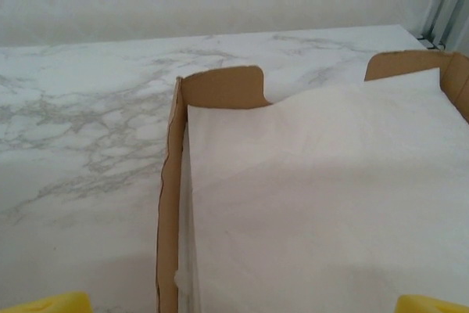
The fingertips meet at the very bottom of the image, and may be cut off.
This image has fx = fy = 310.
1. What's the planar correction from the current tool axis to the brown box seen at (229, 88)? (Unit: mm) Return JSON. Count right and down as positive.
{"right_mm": -11, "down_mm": -46}
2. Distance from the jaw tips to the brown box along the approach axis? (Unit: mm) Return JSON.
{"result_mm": 165}
